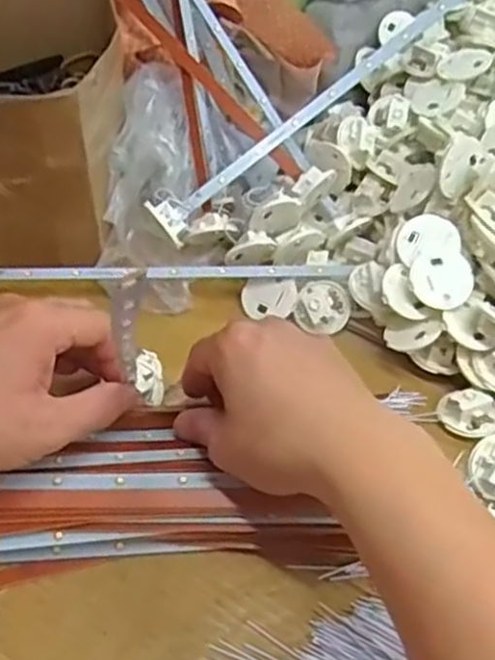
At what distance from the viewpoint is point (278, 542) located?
1.226ft

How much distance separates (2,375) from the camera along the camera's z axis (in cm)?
34.3

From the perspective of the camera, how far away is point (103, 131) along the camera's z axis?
491 millimetres

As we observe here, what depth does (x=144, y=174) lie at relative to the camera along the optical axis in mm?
538

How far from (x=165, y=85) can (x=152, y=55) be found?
3.7 cm

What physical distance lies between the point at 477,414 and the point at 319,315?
0.120 m

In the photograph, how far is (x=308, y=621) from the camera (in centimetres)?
36.2

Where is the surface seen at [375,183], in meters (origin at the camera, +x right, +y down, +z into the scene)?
(0.093, -0.106, 0.531)

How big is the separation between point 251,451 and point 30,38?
469mm

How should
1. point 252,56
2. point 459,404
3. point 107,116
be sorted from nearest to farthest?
point 459,404 → point 107,116 → point 252,56

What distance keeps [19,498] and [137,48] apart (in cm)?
35.1

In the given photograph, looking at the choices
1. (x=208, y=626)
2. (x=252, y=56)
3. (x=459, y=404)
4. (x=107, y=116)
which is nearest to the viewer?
(x=208, y=626)

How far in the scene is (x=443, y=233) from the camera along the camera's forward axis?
460mm

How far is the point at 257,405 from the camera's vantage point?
33.8 cm

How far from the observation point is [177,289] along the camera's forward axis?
492 mm

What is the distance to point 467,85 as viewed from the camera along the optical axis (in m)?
0.545

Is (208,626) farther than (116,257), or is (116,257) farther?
(116,257)

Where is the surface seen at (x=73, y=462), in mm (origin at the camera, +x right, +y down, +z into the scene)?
(-96, 73, 394)

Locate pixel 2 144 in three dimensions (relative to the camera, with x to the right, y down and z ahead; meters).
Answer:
(-0.154, -0.116, 0.459)

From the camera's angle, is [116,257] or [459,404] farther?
[116,257]

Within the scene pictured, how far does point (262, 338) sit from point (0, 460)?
13.8 centimetres

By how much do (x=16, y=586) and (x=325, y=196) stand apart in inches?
13.36

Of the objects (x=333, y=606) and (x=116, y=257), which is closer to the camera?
(x=333, y=606)
